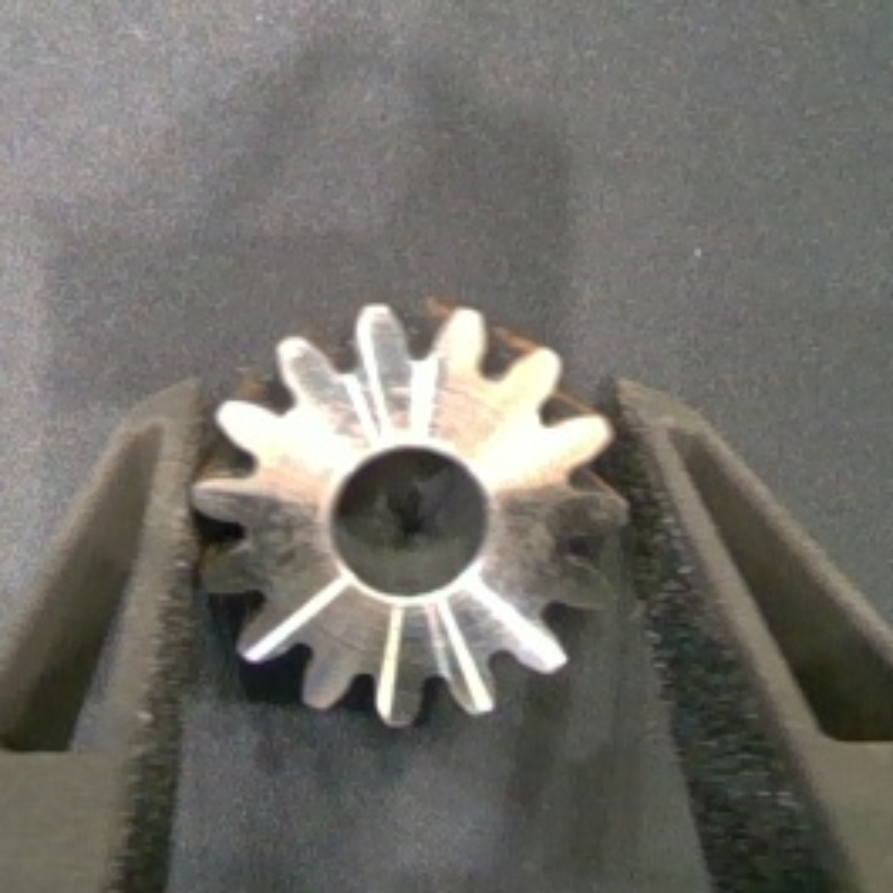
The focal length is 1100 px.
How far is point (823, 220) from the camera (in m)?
0.124
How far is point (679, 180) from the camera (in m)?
0.123
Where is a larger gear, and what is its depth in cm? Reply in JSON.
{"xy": [419, 500], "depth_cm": 10.6}
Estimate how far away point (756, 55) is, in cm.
12.0
